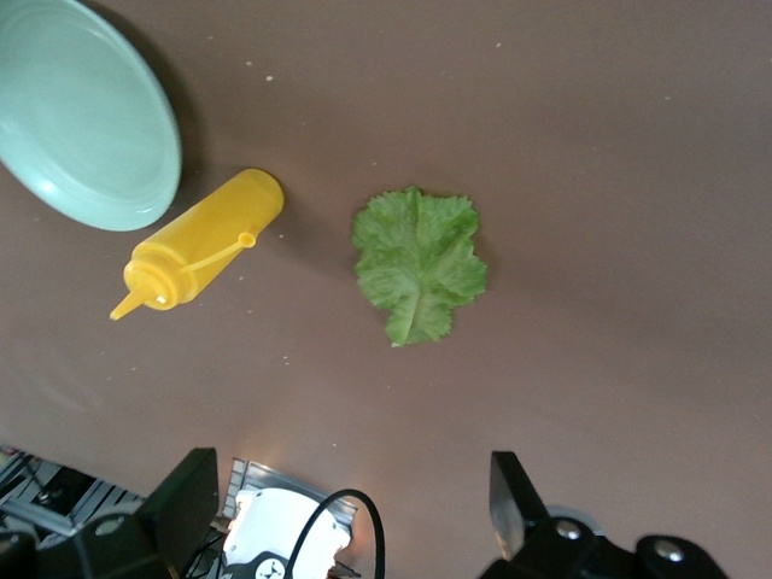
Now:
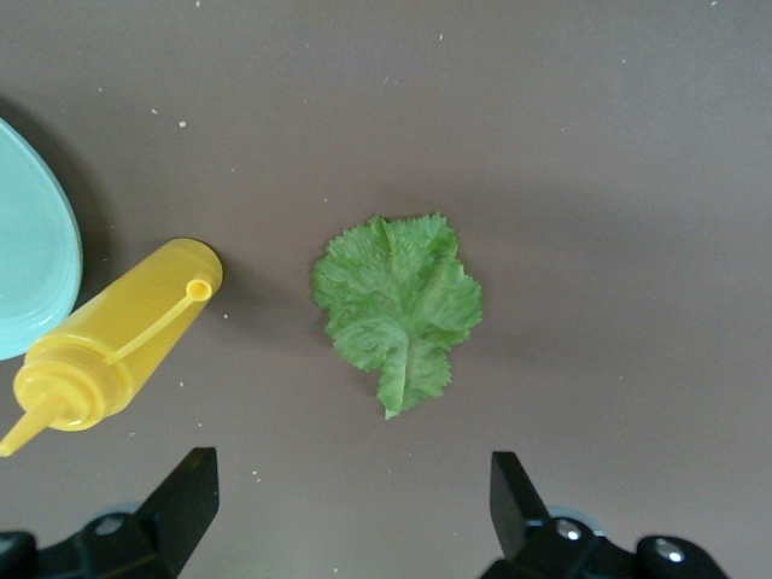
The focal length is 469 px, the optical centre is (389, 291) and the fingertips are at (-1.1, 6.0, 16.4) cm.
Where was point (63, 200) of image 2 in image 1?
[172, 126]
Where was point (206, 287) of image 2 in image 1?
[251, 239]
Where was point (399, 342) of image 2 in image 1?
[411, 292]
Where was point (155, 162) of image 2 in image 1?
[244, 104]
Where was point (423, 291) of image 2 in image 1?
[440, 256]
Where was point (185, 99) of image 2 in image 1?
[274, 58]
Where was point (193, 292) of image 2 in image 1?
[242, 240]
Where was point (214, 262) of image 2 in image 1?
[277, 194]
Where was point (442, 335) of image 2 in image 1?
[449, 295]
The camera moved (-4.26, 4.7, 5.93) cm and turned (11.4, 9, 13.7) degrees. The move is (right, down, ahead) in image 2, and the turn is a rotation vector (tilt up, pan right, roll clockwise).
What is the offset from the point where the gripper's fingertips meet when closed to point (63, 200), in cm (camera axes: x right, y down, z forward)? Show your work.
Same point in image 1: (172, 126)
Lens distortion: small
With the camera's turn undone = (172, 126) rotated by (-11.4, -9, -13.7) degrees = (61, 281)
Disparity in y = 281 - 200 = 81 px
Pixels from centre = 281 - 291 = -10 px
Depth = (focal length * move down - pixels from centre * move ahead) / disparity = (469 * 4.7 - (-10) * 5.93) / 81 = (2204.3 - (-59.3)) / 81 = 2263.6 / 81 = 27.9 cm
Right of the camera ~ -19.7 cm
Down from the camera ~ -5.5 cm
Offset = (right, down, depth) - fingertips = (-19.7, -5.5, 27.9) - (-1.1, 6.0, 16.4) = (-18.6, -11.5, 11.5) cm
Would closing now pinch that exact spot? no
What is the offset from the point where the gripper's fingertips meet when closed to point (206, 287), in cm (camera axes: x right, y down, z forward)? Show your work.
Same point in image 1: (251, 239)
Lens distortion: small
With the camera's turn undone = (251, 239) rotated by (-11.4, -9, -13.7) degrees = (168, 377)
Disparity in y = 377 - 287 = 90 px
Pixels from centre = 377 - 291 = 86 px
Depth = (focal length * move down - pixels from centre * move ahead) / disparity = (469 * 4.7 - 86 * 5.93) / 90 = (2204.3 - 509.98) / 90 = 1694.32 / 90 = 18.8 cm
Right of the camera = (x - centre x) * depth / focal length = (206 - 389) * 18.8 / 469 = -7.3 cm
Down from the camera = (y - centre y) * depth / focal length = (287 - 291) * 18.8 / 469 = -0.2 cm
Offset = (right, down, depth) - fingertips = (-7.3, -0.2, 18.8) - (-1.1, 6.0, 16.4) = (-6.2, -6.2, 2.4) cm
Would closing now pinch that exact spot? no
